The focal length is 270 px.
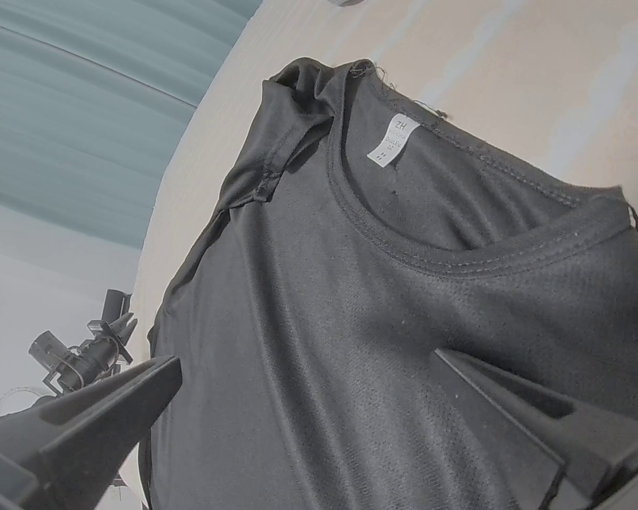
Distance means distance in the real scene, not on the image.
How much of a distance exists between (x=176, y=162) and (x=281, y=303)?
1.092 m

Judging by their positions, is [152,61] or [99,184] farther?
[99,184]

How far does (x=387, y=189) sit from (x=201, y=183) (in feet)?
1.452

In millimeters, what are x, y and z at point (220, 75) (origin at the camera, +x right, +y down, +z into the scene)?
(-362, -663, 847)

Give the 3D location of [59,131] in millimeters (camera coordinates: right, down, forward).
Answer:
(-1697, -759, 1215)

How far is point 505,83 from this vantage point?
3.92 inches

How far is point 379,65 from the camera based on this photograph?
0.554 feet

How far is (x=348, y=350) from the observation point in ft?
0.452

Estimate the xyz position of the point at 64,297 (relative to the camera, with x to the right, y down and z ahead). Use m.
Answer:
(-2.263, 0.455, 1.871)

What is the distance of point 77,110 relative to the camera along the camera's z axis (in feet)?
3.773

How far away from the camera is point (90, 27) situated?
813 mm

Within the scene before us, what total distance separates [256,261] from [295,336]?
7.6 cm

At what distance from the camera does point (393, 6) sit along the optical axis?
170 millimetres

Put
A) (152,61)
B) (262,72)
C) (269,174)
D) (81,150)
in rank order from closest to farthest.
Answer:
(269,174) → (262,72) → (152,61) → (81,150)

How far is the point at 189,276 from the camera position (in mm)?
361

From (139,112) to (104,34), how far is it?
0.511 metres

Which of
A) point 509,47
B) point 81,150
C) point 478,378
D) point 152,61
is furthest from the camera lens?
point 81,150

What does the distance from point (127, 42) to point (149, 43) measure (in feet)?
0.400

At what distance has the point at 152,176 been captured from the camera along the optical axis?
1.734 metres

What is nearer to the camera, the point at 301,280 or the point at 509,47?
the point at 509,47

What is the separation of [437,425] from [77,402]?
0.384 feet

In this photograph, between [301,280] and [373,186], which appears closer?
[373,186]

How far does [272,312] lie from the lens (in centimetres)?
18.8
